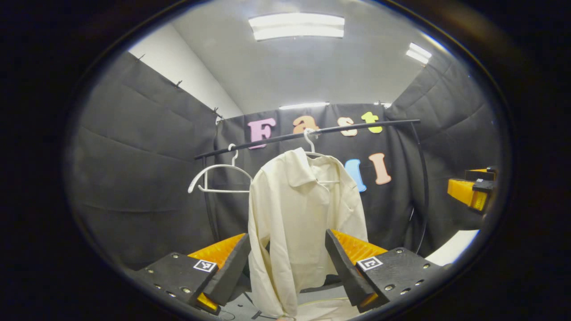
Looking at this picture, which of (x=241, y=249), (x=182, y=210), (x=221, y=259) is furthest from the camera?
(x=182, y=210)

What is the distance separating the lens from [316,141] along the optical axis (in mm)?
1182

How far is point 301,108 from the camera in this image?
135.1cm

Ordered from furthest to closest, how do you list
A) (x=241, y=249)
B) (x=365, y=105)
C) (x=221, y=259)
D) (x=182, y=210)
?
(x=365, y=105)
(x=182, y=210)
(x=241, y=249)
(x=221, y=259)

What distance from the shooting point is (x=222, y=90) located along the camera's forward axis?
2100 millimetres

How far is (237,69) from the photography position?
5.926 feet

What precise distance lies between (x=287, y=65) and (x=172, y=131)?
199.9 cm

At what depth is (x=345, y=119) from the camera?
1184 millimetres

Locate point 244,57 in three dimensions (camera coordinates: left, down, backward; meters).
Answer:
(0.620, -1.818, -1.578)

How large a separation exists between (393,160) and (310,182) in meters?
0.999

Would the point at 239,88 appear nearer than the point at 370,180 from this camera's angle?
No

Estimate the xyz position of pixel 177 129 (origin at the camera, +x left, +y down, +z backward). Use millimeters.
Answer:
(811, -272, -840)

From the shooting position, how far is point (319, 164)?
1.603ft

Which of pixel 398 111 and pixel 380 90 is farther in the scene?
pixel 380 90

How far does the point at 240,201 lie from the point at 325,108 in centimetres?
123.0

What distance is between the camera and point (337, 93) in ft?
7.554

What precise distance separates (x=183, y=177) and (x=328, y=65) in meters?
2.511

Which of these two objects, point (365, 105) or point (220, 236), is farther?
point (365, 105)

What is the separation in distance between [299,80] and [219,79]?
142.3cm

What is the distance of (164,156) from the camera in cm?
68.7

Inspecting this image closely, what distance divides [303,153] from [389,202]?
93.1cm

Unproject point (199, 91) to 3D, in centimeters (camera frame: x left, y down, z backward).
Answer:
(112.2, -104.4, -141.9)

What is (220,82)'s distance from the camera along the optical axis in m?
2.016
